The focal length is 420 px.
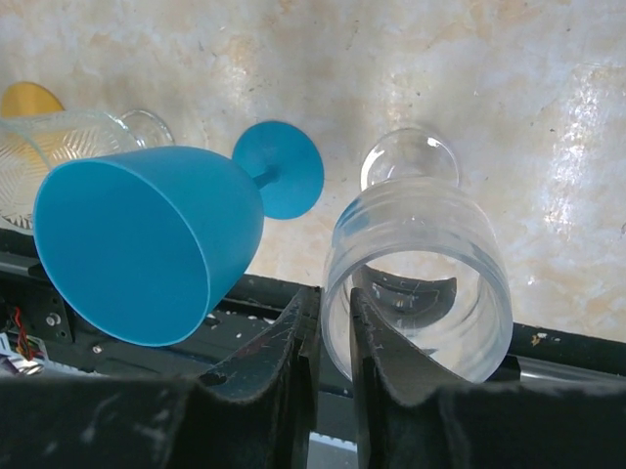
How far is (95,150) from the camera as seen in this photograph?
0.271 meters

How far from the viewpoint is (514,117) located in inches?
10.10

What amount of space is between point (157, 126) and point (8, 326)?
1.001 feet

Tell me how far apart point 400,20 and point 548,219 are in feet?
0.528

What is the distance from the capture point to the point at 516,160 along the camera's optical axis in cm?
26.5

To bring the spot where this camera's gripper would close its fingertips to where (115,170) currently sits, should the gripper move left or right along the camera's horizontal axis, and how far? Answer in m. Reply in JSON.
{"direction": "left", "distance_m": 0.092}

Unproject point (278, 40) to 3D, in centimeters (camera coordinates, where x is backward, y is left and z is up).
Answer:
(-28.8, 2.3, 13.1)

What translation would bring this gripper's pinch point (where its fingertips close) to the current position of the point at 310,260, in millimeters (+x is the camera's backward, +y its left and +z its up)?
(-195, 9, 1)

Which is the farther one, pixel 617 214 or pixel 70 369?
pixel 70 369

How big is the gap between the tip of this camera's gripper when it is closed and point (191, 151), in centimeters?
10.3

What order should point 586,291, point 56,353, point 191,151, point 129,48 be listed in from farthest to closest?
point 56,353 > point 129,48 > point 586,291 > point 191,151

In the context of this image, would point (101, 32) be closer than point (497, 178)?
No

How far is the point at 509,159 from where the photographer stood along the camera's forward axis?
10.49 inches

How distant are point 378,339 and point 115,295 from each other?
14.9 cm

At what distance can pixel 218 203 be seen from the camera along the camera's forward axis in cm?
18.0

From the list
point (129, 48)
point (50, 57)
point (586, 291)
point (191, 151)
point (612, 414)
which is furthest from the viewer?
point (50, 57)

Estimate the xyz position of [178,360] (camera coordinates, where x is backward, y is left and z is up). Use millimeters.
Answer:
(-427, 132, -124)

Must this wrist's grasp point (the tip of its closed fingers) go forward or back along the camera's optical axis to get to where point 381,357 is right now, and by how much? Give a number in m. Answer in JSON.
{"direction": "back", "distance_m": 0.063}

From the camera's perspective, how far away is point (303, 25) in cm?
28.0

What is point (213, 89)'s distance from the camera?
1.040ft

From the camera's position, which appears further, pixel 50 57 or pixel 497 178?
pixel 50 57

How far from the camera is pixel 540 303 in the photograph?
0.963 ft

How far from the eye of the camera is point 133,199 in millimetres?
204

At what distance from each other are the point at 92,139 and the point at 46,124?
0.083 feet

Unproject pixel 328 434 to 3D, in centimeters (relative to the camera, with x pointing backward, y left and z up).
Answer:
(-39.9, -1.5, -19.0)

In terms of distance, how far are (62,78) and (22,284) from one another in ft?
0.734

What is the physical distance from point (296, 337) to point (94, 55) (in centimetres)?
33.4
